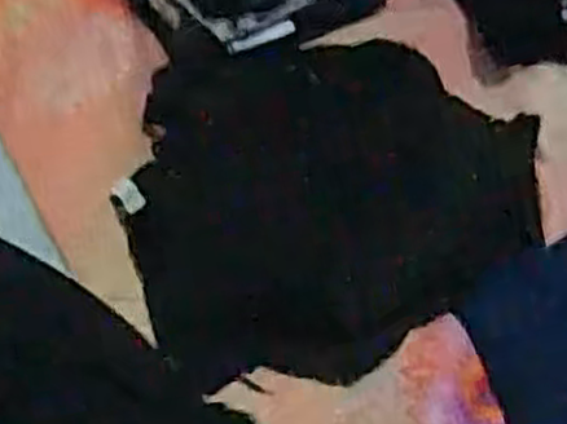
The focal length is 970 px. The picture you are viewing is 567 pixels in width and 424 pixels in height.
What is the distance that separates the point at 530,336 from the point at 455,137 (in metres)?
0.22

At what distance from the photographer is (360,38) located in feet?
3.38

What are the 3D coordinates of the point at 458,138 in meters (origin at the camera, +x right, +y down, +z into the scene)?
(0.181, -0.075, 1.009)

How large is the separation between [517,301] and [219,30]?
398mm

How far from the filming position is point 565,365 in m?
0.92

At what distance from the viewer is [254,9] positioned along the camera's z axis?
978 mm

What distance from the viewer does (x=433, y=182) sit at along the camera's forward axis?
3.270 ft

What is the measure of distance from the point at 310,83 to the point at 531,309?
31.8 cm

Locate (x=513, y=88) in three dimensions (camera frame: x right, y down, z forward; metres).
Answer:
(0.242, -0.129, 1.034)

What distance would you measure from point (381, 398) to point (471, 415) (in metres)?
0.09

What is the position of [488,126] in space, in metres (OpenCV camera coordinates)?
(0.214, -0.089, 1.019)

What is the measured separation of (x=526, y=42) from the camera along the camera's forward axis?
1141 millimetres

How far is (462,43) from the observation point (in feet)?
3.42

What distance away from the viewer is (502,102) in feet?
3.37

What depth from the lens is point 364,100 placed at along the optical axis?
1.00 m

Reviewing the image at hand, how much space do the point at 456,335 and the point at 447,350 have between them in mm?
18

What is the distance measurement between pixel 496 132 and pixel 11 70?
1.664 ft

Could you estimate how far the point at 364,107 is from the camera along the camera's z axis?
3.293 feet
